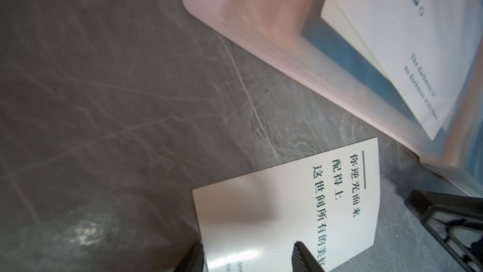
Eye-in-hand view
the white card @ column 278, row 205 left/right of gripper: Right
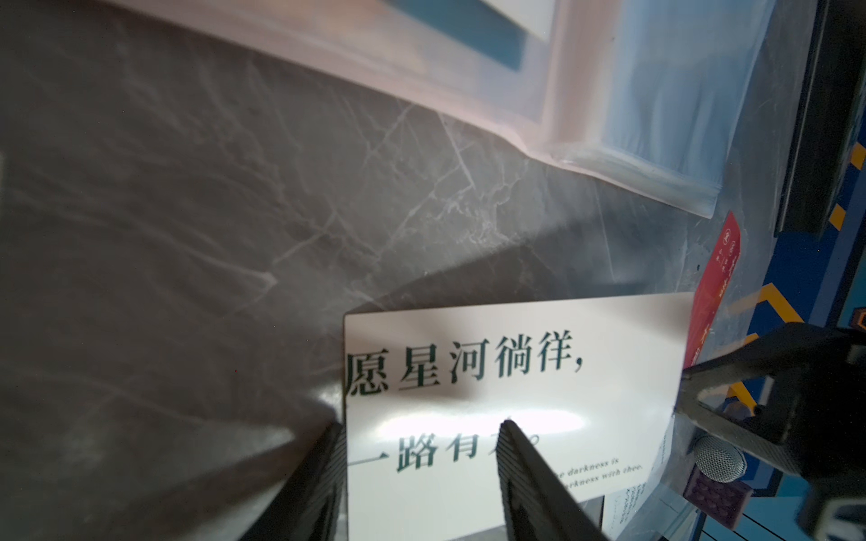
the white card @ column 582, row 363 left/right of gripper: Right
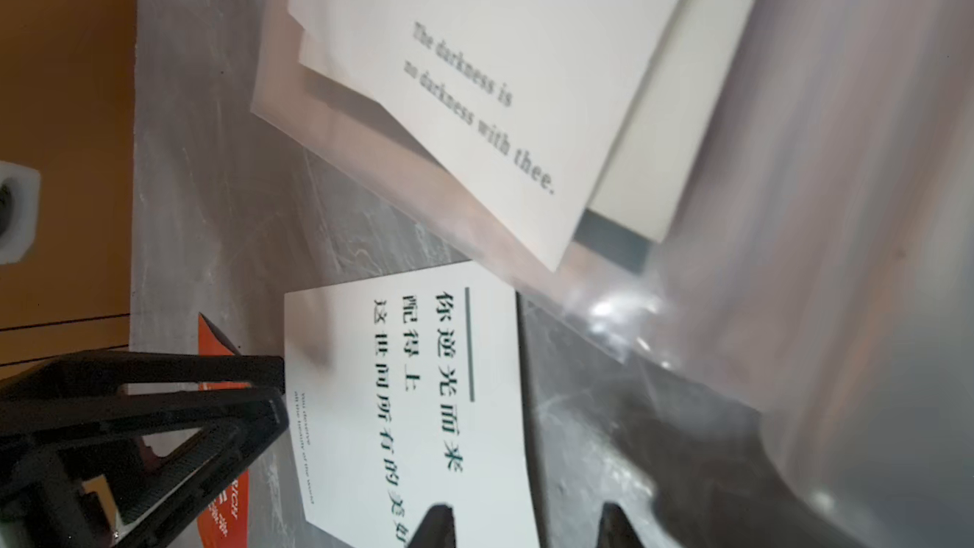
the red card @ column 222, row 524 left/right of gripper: Left
